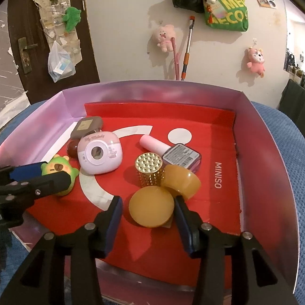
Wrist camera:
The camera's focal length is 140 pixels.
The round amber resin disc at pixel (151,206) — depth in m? Maybe 0.110 metres.
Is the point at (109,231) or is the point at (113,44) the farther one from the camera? That would be the point at (113,44).
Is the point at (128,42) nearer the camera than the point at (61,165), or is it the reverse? The point at (61,165), I think.
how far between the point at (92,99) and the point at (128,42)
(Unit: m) It's about 1.131 metres.
